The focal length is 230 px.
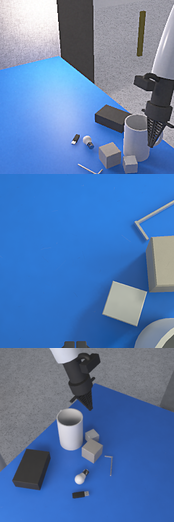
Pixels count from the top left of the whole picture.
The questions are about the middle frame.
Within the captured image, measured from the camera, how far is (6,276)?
0.280m

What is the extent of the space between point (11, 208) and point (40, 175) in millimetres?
58

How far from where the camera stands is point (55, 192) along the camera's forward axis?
300mm

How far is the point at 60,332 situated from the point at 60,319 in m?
0.013

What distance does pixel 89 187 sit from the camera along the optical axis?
0.295 m

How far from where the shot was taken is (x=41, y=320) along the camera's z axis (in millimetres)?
262

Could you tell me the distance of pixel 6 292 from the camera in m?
0.275

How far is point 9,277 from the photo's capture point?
0.279 m

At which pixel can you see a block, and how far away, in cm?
(124, 303), 22.2 cm

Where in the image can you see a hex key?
[155,212]

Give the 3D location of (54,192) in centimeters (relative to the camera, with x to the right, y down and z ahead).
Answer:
(-4.1, -8.8, 30.0)

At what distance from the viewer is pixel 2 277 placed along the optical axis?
0.921ft

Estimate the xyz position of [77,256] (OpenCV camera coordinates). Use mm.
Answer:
(-12, -5, 275)

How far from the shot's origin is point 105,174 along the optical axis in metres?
0.297
